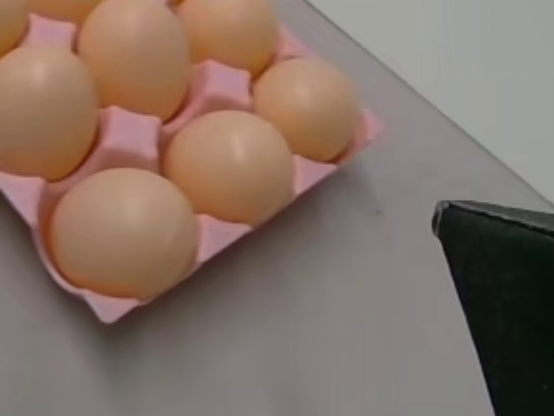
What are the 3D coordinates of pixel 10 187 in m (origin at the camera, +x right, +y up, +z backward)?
(-0.076, 0.006, -0.208)

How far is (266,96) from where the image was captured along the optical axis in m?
0.261

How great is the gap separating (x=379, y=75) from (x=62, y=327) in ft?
0.628

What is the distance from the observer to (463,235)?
0.100 metres

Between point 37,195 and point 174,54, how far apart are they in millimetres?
70

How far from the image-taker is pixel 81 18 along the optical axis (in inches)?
9.91

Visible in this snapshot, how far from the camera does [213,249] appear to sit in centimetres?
22.2

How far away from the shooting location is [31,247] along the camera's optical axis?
22.8 centimetres

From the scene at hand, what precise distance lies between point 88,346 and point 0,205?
0.057 metres

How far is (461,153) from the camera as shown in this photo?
1.070 feet

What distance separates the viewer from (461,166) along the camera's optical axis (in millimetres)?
321

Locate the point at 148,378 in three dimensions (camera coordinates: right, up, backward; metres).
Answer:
(-0.036, -0.048, -0.213)

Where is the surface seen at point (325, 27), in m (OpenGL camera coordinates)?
(0.022, 0.083, -0.351)

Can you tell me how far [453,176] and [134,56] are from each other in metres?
0.143

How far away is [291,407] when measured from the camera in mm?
222

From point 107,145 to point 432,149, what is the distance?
0.490 ft

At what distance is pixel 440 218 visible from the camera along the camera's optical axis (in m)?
0.107

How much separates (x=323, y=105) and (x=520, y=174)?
11.1cm
